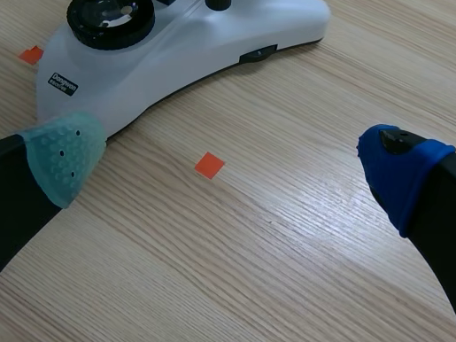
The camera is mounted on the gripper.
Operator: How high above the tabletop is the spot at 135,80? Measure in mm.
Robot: 57 millimetres.
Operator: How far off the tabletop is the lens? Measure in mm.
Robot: 278 millimetres.
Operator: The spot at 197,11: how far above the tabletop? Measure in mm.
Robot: 64 millimetres.
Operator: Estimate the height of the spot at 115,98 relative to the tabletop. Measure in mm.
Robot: 53 millimetres.
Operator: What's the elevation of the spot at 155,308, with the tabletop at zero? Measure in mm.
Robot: 0 millimetres.
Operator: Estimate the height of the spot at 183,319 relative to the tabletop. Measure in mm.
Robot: 0 millimetres.
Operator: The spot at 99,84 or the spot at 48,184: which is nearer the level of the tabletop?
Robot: The spot at 99,84.
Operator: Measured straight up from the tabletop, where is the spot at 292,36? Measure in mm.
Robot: 25 millimetres.
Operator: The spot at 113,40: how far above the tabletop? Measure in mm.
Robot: 82 millimetres.
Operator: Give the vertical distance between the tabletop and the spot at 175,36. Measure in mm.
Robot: 63 millimetres.
